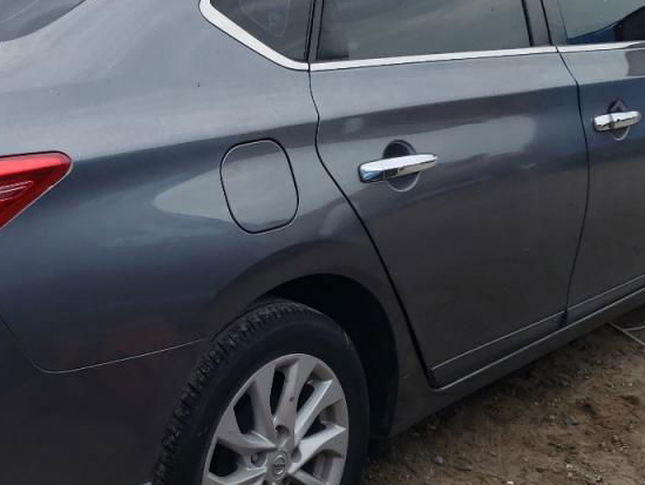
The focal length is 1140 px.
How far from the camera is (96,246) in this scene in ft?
6.68

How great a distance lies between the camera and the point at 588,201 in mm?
3428

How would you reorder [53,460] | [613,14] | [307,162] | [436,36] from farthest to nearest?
1. [613,14]
2. [436,36]
3. [307,162]
4. [53,460]

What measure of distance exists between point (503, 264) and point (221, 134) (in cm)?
112

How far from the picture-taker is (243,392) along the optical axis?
7.92 ft

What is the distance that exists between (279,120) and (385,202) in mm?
373

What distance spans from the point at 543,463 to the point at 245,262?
1.57 m

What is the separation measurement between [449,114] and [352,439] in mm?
836

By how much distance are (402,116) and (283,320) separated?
24.2 inches

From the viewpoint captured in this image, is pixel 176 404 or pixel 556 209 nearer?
pixel 176 404

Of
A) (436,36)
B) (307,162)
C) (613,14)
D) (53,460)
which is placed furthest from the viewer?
(613,14)

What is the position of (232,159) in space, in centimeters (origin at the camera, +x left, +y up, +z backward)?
(18, 17, -232)

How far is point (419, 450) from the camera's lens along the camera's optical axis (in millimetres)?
3513

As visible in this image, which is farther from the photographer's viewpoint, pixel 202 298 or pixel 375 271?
pixel 375 271

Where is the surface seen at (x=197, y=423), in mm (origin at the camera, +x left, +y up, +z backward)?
(252, -366, -2292)

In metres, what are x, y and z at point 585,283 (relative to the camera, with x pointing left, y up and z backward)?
(-0.78, -0.12, -3.57)

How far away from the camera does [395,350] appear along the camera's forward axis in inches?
113

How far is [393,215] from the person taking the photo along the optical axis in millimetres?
2702

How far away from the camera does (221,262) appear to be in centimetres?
225

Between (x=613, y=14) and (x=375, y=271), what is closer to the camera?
(x=375, y=271)

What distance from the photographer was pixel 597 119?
3.43m

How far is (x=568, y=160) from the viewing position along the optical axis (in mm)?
3301

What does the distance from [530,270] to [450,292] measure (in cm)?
38
